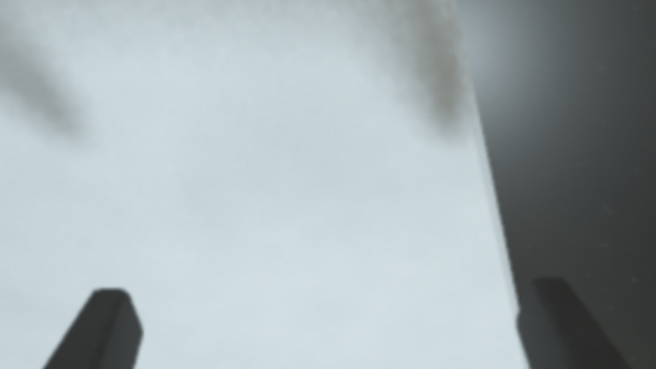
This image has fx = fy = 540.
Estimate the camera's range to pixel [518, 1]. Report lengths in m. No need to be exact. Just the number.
0.81
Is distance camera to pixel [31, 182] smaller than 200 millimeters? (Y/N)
Y
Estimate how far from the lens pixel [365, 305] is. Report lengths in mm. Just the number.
140
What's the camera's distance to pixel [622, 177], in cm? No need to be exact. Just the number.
103
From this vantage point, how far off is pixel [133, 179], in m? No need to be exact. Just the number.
0.11
